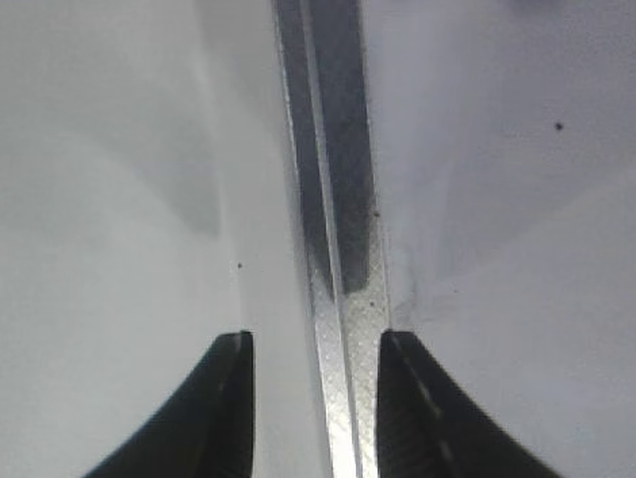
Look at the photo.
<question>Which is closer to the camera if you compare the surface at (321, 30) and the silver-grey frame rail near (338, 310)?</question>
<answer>Pretty sure it's the surface at (321, 30).</answer>
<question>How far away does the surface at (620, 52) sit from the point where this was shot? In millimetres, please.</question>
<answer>Its depth is about 142 mm.</answer>
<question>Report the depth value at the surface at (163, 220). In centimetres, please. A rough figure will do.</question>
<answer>The surface at (163, 220) sits about 15 cm away.</answer>
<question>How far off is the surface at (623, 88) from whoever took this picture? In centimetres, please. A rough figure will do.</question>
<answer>The surface at (623, 88) sits about 14 cm away.</answer>
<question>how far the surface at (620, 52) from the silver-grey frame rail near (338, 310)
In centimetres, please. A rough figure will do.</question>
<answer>Approximately 8 cm.</answer>
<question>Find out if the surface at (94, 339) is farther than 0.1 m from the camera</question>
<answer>Yes</answer>
